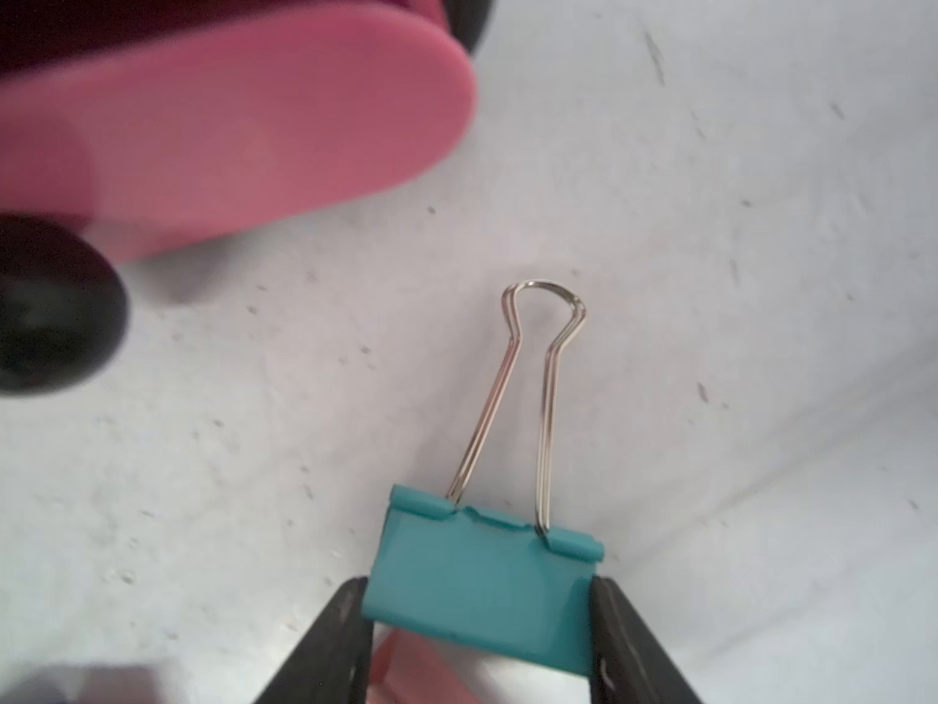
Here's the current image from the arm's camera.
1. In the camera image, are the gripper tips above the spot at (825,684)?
yes
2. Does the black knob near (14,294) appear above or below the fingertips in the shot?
above
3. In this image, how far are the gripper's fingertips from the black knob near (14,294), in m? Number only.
0.100
